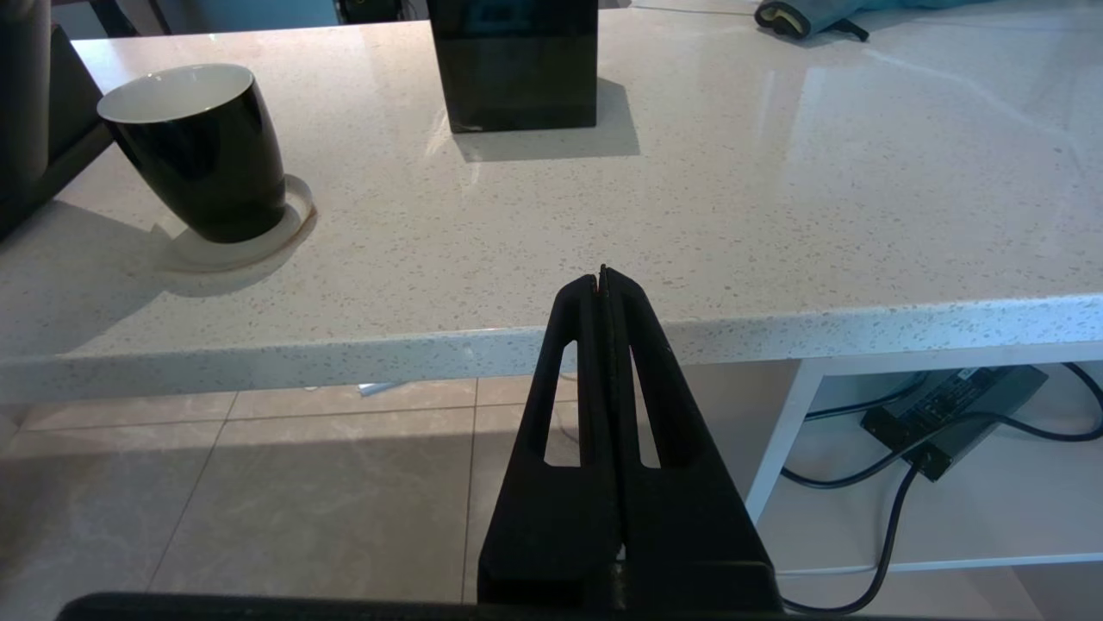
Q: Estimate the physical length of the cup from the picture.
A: Roughly 119 millimeters.
